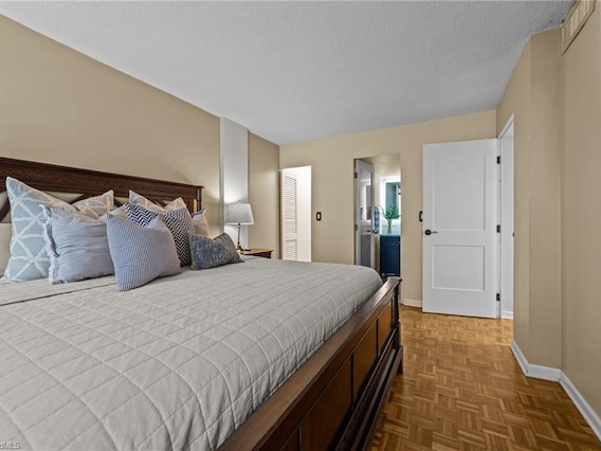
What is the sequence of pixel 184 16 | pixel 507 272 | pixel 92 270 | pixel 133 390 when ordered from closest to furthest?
pixel 133 390, pixel 92 270, pixel 184 16, pixel 507 272

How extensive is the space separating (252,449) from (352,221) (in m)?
3.76

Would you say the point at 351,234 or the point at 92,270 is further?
the point at 351,234

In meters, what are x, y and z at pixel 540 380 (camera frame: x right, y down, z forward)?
(1.63, 1.05, 1.88)

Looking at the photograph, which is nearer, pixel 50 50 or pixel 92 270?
pixel 92 270

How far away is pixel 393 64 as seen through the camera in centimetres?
236

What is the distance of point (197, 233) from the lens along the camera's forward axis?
228 cm

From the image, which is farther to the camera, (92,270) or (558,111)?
(558,111)

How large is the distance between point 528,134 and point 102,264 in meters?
2.86

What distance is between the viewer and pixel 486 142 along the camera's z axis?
3.10 m

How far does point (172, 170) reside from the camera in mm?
2980

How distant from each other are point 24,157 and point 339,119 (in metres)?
2.94

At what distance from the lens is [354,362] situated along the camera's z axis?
1258 millimetres

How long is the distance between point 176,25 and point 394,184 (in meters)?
4.77

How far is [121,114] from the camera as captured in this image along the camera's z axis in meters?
2.54

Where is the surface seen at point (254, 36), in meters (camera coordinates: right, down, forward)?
(-0.32, -1.32, 2.04)

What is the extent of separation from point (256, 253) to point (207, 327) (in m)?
2.58

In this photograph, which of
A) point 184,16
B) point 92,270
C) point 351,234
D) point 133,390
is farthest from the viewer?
point 351,234

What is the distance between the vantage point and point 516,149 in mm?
2297

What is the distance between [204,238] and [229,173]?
171 cm

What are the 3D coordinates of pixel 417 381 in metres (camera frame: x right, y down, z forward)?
(0.79, 1.05, 1.90)

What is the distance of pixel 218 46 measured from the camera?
2149mm

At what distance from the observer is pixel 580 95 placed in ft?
5.25
